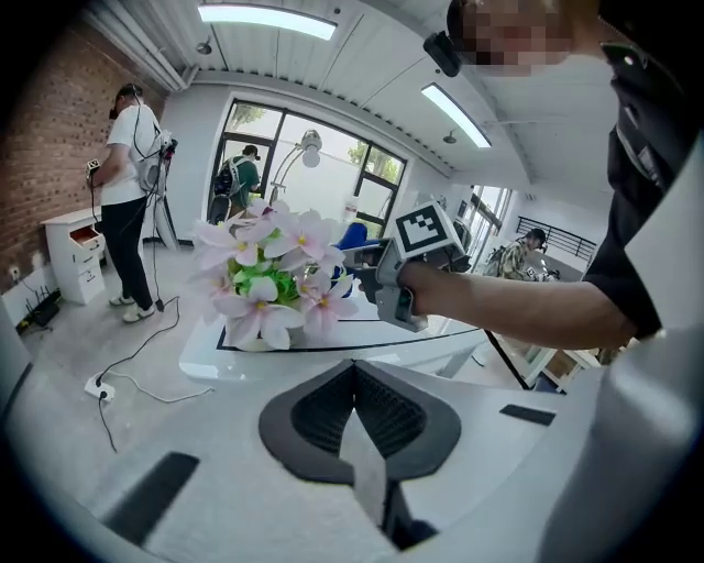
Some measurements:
closest to cam between the surface at [398, 354] and the surface at [322, 181]?
(A) the surface at [398, 354]
(B) the surface at [322, 181]
(A)

How much further from the camera does the surface at [283, 198] appear to be than the surface at [254, 366]?
(A) 1.50m
(B) 2.50m
(B)

what's the gap in depth from the surface at [220, 373] to the surface at [490, 240]
(A) 9.45m
(B) 4.91m
(B)

Work out how far the surface at [255, 139] is from the camera's viewpoint.
(A) 2.04m
(B) 0.43m
(C) 1.21m
(D) 0.72m
(A)

